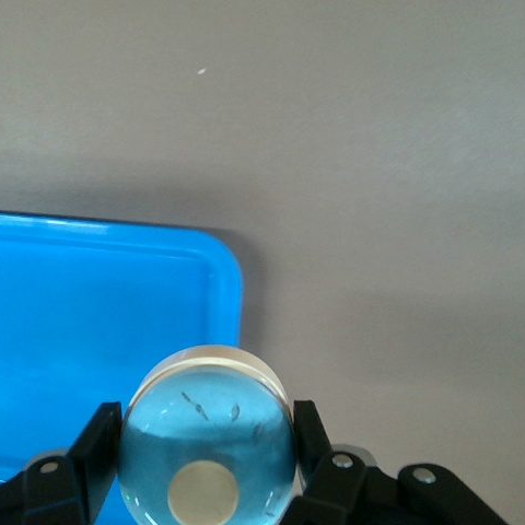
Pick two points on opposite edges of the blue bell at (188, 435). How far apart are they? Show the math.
True span ≈ 5.4 cm
Opposite edges: (121, 435), (292, 435)
Apparent span = 292 - 121 = 171 px
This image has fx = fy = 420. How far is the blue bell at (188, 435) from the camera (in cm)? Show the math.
Distance from the camera = focal length * true span / apparent span = 420 * 5.4 / 171 = 13.3 cm
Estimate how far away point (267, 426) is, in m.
0.126
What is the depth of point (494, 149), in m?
0.272
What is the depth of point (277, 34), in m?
0.272
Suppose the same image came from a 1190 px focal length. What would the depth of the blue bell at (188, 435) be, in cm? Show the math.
Distance from the camera = focal length * true span / apparent span = 1190 * 5.4 / 171 = 37.6 cm
